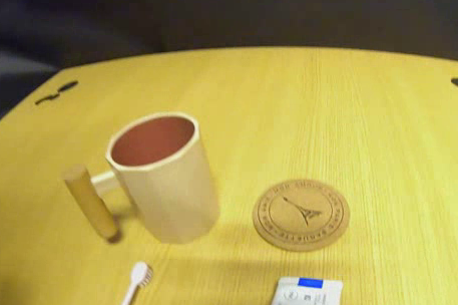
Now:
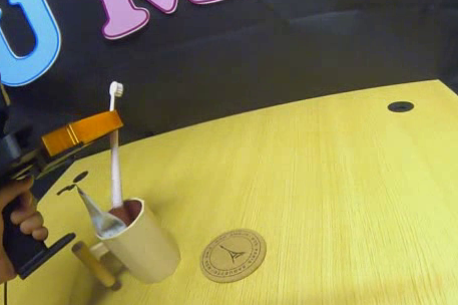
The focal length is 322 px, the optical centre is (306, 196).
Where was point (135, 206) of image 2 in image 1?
[185, 128]
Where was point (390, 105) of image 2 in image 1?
[453, 80]
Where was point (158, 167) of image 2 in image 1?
[173, 90]
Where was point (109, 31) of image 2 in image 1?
out of view
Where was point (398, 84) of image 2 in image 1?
[454, 61]
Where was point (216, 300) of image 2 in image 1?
[286, 274]
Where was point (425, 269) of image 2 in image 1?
out of view
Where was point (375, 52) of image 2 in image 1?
[448, 25]
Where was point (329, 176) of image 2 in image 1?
[408, 138]
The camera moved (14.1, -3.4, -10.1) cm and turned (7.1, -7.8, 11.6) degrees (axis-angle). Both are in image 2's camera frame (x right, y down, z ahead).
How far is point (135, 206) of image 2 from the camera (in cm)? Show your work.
In image 1: (185, 128)
Lens distortion: too large to triangulate
Estimated depth ~ 38.0 cm
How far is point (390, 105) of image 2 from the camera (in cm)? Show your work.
In image 1: (453, 80)
Lens distortion: too large to triangulate
Estimated depth ~ 65.8 cm
